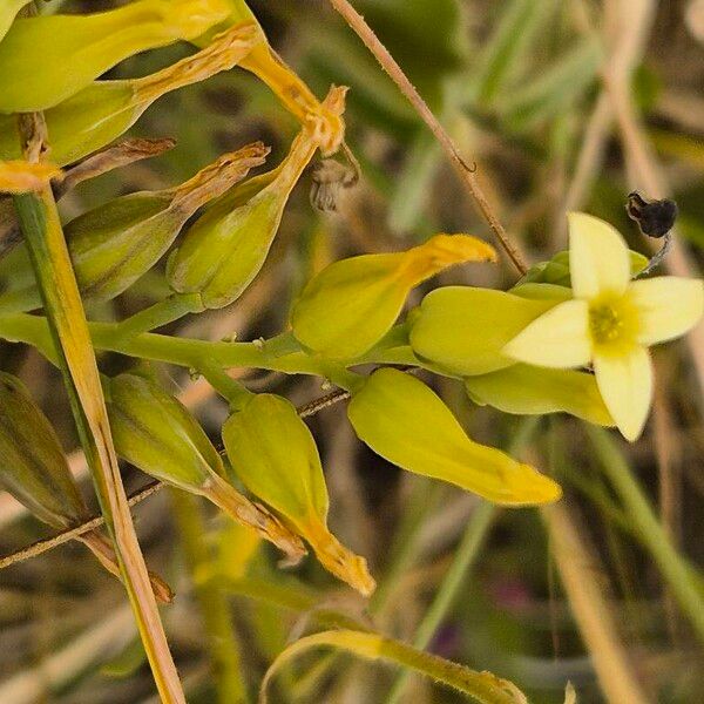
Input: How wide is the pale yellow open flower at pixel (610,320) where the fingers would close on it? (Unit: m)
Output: Approximately 0.012 m
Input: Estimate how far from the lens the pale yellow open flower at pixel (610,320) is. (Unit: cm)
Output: Approximately 9.3 cm
